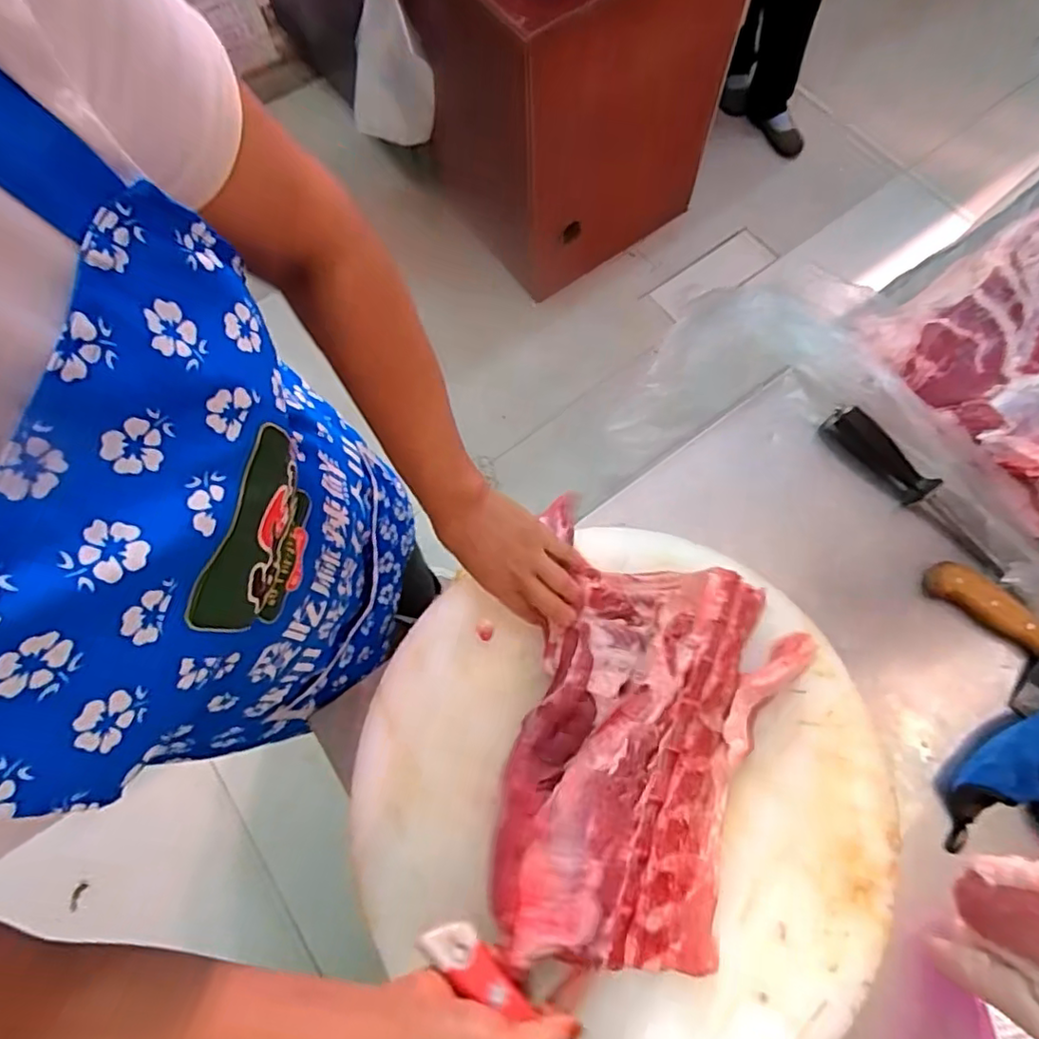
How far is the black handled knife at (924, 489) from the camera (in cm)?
66.7
